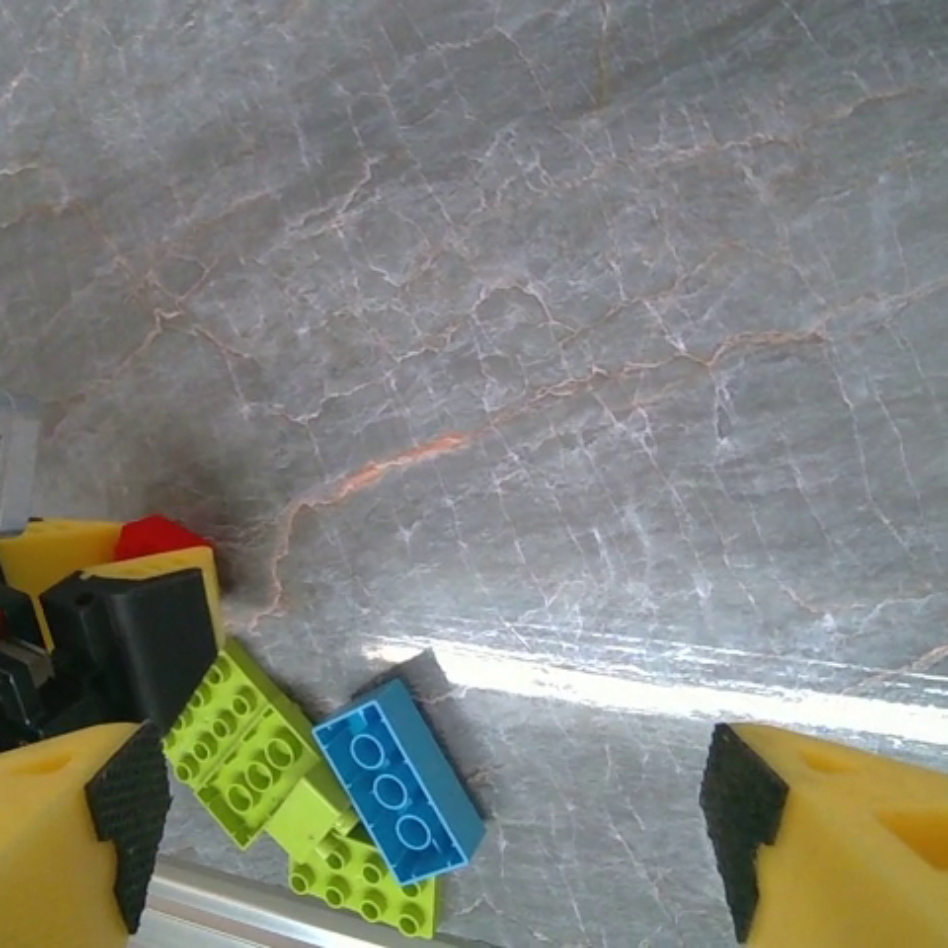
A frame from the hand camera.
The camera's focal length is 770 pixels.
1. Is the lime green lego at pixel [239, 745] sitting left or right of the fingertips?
Left
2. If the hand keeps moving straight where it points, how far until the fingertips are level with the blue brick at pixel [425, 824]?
4.5 inches
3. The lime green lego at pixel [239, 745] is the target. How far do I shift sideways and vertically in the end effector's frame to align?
3.0 inches left, then 6.4 inches down
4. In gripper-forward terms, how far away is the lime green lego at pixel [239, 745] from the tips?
6.3 inches
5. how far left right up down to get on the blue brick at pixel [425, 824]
0.1 inches left, then 6.0 inches down
